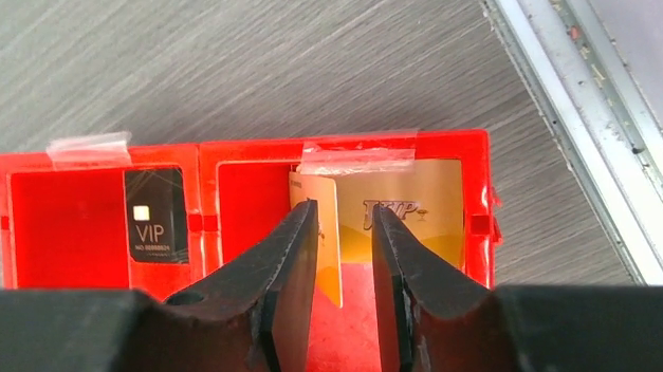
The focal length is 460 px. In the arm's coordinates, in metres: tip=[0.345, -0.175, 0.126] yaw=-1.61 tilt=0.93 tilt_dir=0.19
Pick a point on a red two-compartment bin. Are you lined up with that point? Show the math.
Red two-compartment bin: pixel (61, 200)
Where the gripper would land, going straight down: (401, 194)
Gap right in the picture ≈ -0.182 m
Gap up in the picture ≈ -0.003 m
Picture right, in the arm's axes = (cos(yaw), sin(yaw)) = (cos(-1.61), sin(-1.61)) = (-0.039, -0.999)
Picture up, in the arm's axes = (-sin(yaw), cos(yaw)) = (0.999, -0.039)
Move = gap right · picture right + gap up · picture up = -0.182 · (-0.039, -0.999) + (-0.003) · (0.999, -0.039) = (0.004, 0.182) m
Goal = tip + move = (0.345, -0.175) + (0.004, 0.182) = (0.349, 0.007) m
Distance to move = √(0.004² + 0.182²) = 0.182 m
Lined up (within 0.02 m)? 0.182 ≥ 0.02, so no
